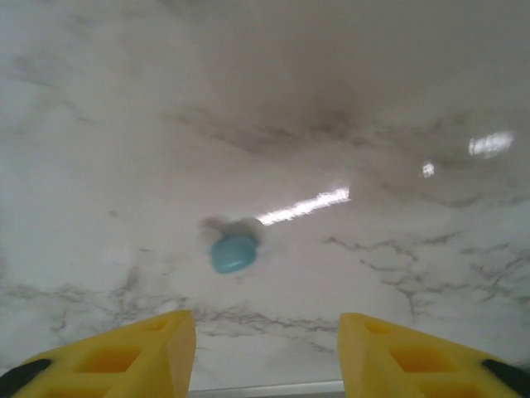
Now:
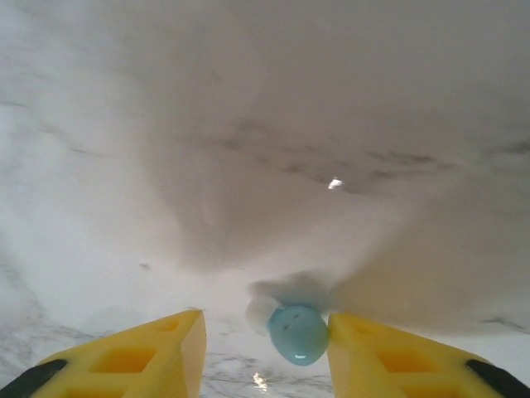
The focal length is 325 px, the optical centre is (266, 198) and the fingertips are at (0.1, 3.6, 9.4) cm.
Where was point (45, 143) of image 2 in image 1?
[58, 112]
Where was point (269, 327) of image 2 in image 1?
[212, 251]
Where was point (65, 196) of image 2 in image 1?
[64, 155]
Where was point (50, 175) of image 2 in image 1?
[56, 137]
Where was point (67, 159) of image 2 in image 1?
[73, 126]
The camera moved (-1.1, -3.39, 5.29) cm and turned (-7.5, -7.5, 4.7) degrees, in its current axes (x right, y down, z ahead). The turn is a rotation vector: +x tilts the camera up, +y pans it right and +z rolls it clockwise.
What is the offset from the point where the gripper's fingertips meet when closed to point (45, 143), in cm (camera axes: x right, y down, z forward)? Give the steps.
Same point in image 1: (58, 112)
Lens distortion: small
Corrected for the turn = (58, 112) rotated by (7.5, 7.5, -4.7) degrees = (99, 88)
Disparity in y = 88 - 143 = -55 px
Pixels from centre = 88 - 198 = -110 px
Depth = (focal length * move down - pixels from centre * move ahead) / disparity = (325 * (-3.39) - (-110) * 5.29) / (-55) = (-1101.75 - (-581.9)) / (-55) = -519.85 / (-55) = 9.5 cm
Right of the camera = (x - centre x) * depth / focal length = (45 - 266) * 9.5 / 325 = -6.5 cm
Down from the camera = (y - centre y) * depth / focal length = (143 - 198) * 9.5 / 325 = -1.6 cm
From the fingertips = (right, down, depth) - fingertips = (-6.5, -1.6, 9.5) - (0.1, 3.6, 9.4) = (-6.6, -5.2, 0.1) cm
Between the fingers? no
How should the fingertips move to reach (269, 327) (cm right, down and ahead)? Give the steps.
Same point in image 1: (212, 251)
Lens distortion: small
Corrected for the turn = (212, 251) rotated by (7.5, 7.5, -4.7) degrees = (258, 210)
Disparity in y = 210 - 327 = -117 px
Pixels from centre = 210 - 198 = 12 px
Depth = (focal length * move down - pixels from centre * move ahead) / disparity = (325 * (-3.39) - 12 * 5.29) / (-117) = (-1101.75 - 63.48) / (-117) = -1165.23 / (-117) = 10.0 cm
Right of the camera = (x - centre x) * depth / focal length = (269 - 266) * 10.0 / 325 = 0.1 cm
Down from the camera = (y - centre y) * depth / focal length = (327 - 198) * 10.0 / 325 = 4.0 cm
From the fingertips = (right, down, depth) - fingertips = (0.1, 4.0, 10.0) - (0.1, 3.6, 9.4) = (0.0, 0.4, 0.6) cm
Between the fingers? yes
